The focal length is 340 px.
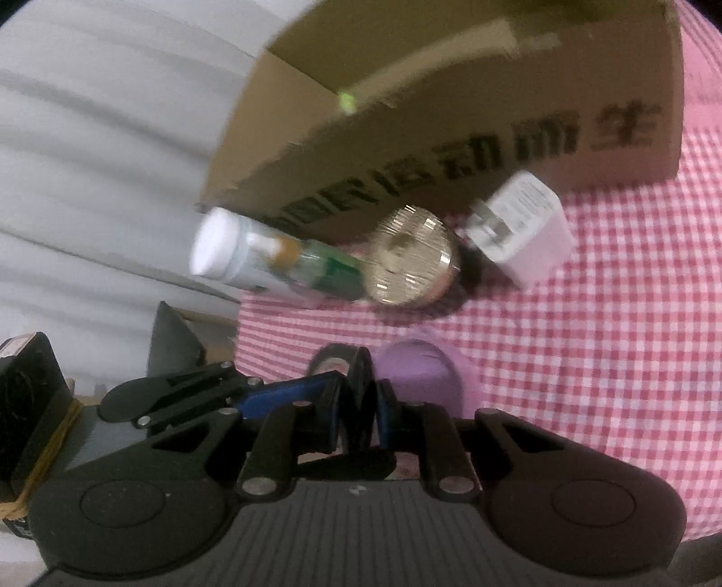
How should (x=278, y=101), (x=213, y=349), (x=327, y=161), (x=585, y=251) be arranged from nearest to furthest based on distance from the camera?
(x=585, y=251) → (x=327, y=161) → (x=278, y=101) → (x=213, y=349)

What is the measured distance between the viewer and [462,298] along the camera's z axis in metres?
0.201

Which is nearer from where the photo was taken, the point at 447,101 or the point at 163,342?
the point at 447,101

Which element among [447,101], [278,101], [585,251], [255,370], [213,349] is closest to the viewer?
[447,101]

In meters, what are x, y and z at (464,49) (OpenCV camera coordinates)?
(0.091, -0.234, 0.229)

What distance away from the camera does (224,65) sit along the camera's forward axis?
0.966 metres

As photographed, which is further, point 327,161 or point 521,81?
point 327,161

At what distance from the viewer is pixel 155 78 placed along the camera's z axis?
32.08 inches

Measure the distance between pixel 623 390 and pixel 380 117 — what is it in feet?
0.580

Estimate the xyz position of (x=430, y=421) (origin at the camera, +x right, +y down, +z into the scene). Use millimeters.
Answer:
(18, 30, 86)

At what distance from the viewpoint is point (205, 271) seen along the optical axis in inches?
8.67

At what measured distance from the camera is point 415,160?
17.6 cm

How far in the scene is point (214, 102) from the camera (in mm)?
994

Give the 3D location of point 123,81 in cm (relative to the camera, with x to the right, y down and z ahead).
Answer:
(-82.3, -77.9, 73.5)

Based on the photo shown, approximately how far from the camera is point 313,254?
0.718ft

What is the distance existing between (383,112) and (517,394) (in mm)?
158

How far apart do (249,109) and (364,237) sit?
166mm

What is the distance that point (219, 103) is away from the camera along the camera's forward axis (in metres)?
1.007

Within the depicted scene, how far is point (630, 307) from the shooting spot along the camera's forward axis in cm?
13.0

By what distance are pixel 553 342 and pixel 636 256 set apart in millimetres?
66

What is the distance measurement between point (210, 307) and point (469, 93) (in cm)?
111.7

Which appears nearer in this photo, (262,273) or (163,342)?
(262,273)

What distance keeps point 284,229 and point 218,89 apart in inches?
44.26
